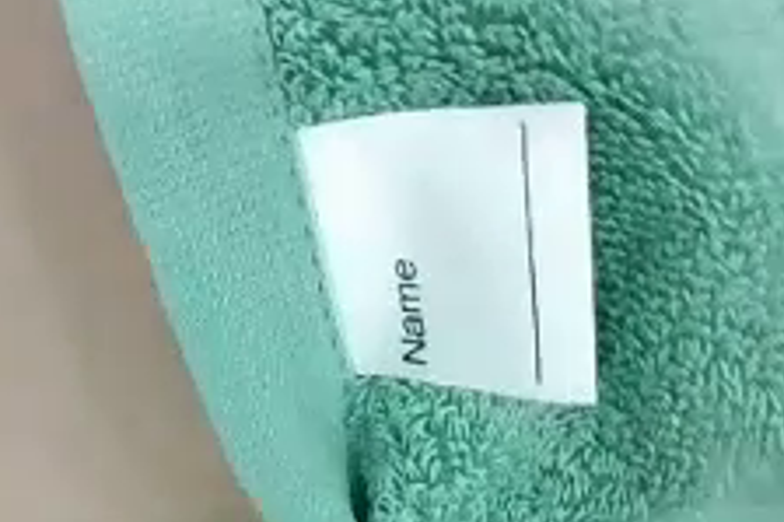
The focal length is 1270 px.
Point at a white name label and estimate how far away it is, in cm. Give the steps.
Location: (449, 253)
Edges: (442, 110), (452, 386)
Size in pixels = sqrt((452 - 442)**2 + (386 - 110)**2) = 276 px
True size ~ 3.0 cm
Distance = focal length * true size / size in pixels = 1270 * 3.0 / 276 = 13.8 cm
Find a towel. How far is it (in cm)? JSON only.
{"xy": [778, 15], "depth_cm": 13.8}
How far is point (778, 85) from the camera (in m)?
0.139
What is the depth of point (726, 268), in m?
0.138
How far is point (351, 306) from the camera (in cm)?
13.7
